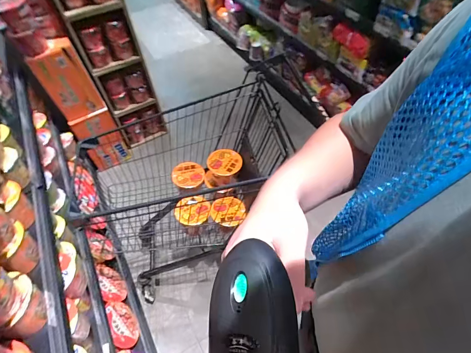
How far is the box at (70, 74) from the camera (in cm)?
149.8
